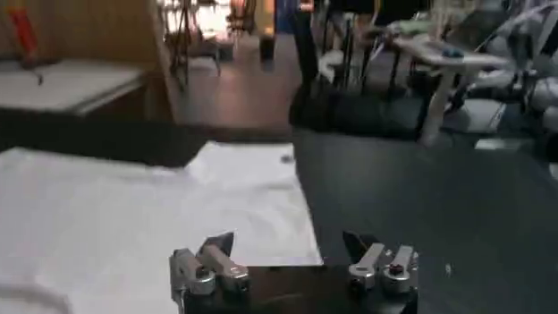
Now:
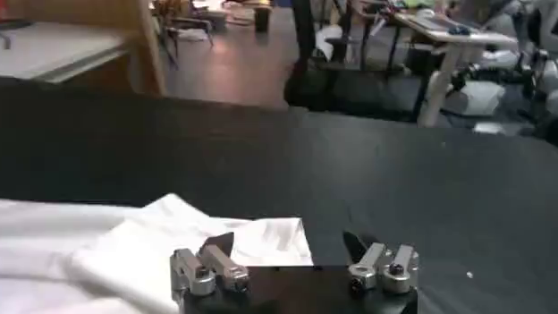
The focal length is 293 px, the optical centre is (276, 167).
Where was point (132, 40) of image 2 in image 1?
[148, 73]
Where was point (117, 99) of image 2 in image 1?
[139, 128]
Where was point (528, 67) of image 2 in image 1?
[520, 86]
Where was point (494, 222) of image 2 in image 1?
[487, 230]
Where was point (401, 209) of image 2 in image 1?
[401, 220]
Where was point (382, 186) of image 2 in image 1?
[383, 200]
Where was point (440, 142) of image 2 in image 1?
[437, 159]
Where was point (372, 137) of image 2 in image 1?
[373, 156]
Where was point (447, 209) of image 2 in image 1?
[444, 220]
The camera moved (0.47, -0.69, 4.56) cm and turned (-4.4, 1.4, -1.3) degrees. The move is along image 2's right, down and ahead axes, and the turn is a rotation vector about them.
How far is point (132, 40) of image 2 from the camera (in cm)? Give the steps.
Match in image 1: (148, 73)
Lens distortion: small
Without the rotation = (148, 73) rotated by (4.4, -1.4, 1.3) degrees = (138, 43)
Shift in x = 138 − 132 = 6 px, too small to triangulate
Estimated depth ≈ 112.8 cm
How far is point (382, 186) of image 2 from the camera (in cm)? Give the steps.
Match in image 1: (383, 200)
Lens distortion: small
Without the rotation = (383, 200) rotated by (4.4, -1.4, 1.3) degrees = (374, 179)
Shift in x = 374 − 382 = -8 px, too small to triangulate
Estimated depth ≈ 40.7 cm
